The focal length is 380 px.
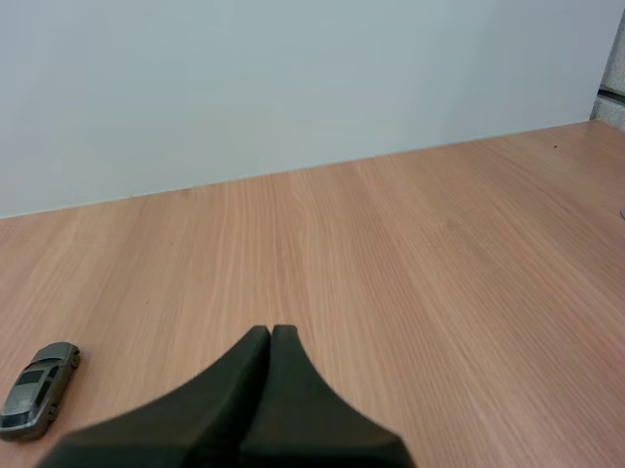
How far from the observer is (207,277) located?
0.33m

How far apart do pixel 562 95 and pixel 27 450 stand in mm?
625

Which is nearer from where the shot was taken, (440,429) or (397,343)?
(440,429)

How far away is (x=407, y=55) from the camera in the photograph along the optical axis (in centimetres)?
42.1

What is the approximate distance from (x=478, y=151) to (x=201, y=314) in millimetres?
372

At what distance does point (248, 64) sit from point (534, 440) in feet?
1.33

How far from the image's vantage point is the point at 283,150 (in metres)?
0.47

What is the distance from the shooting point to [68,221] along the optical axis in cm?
44.5

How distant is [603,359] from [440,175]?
0.25 meters

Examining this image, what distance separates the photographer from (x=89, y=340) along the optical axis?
0.29 meters

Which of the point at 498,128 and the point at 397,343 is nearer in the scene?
the point at 397,343

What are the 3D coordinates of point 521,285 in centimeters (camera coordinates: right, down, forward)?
(15.6, 3.6, 28.3)

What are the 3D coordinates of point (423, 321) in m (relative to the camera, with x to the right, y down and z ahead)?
(0.077, 0.059, 0.268)

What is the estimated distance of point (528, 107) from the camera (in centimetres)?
47.7

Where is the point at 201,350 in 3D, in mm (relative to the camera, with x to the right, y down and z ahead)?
(-81, 81, 270)

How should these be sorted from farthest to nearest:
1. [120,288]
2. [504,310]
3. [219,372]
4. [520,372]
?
1. [120,288]
2. [504,310]
3. [520,372]
4. [219,372]

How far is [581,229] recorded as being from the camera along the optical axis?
1.067 feet

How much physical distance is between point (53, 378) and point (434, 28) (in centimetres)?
46.8

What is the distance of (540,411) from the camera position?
0.21 m

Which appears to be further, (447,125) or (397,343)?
(447,125)

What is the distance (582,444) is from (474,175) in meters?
0.29

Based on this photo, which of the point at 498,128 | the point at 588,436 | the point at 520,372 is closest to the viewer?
the point at 588,436

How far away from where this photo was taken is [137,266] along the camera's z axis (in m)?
0.36
